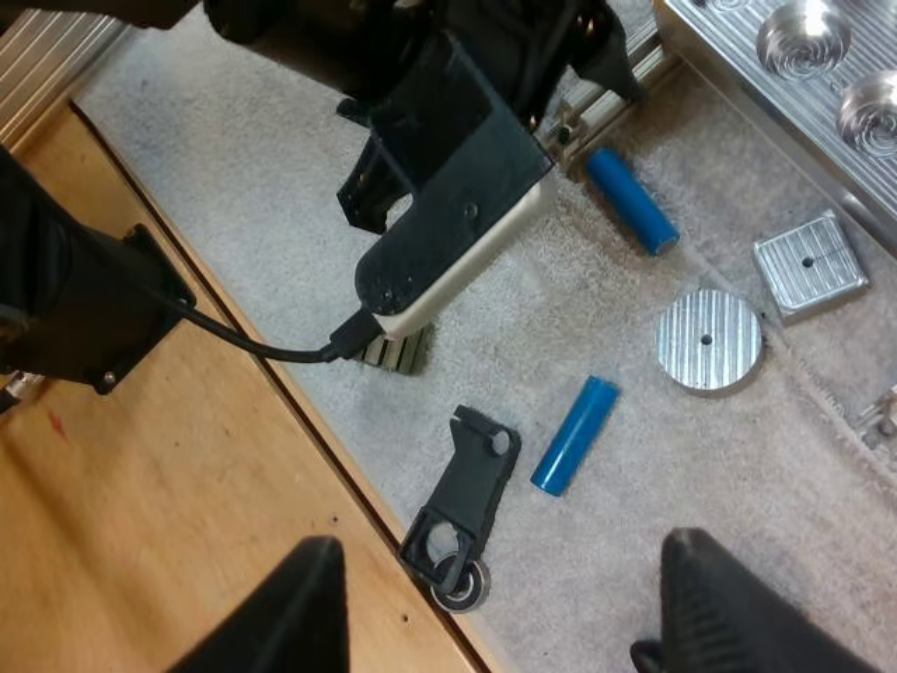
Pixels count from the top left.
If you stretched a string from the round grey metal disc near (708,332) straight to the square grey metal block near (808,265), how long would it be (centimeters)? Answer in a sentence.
Measured in 3D, the distance from the round grey metal disc near (708,332) to the square grey metal block near (808,265) is 5.4 cm.
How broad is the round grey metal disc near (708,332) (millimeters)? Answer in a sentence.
The real-world width of the round grey metal disc near (708,332) is close to 48 mm.
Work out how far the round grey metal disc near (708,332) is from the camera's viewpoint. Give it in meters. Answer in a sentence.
The z-distance from the camera to the round grey metal disc near (708,332) is 0.413 m.
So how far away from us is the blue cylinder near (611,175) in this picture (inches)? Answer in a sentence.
Relative to the camera, the blue cylinder near (611,175) sits at a depth of 18.1 in.
